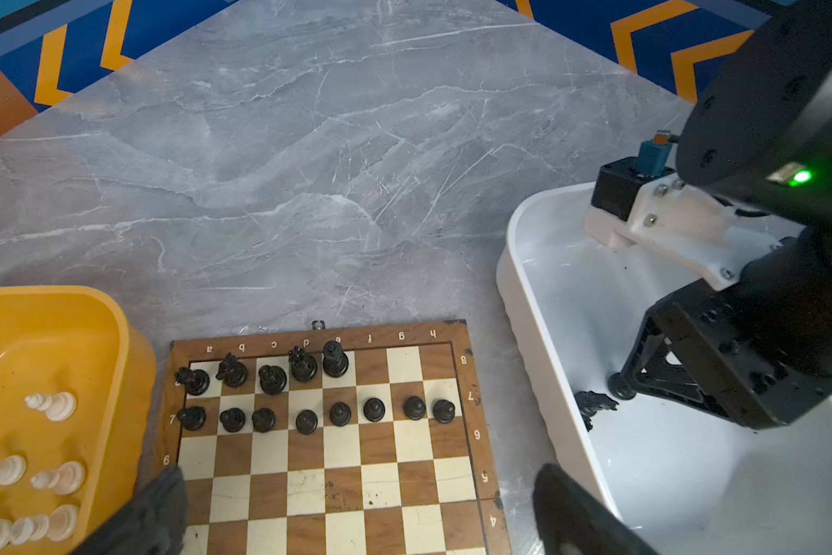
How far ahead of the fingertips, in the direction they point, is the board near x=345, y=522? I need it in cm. Approximately 8.4 cm.
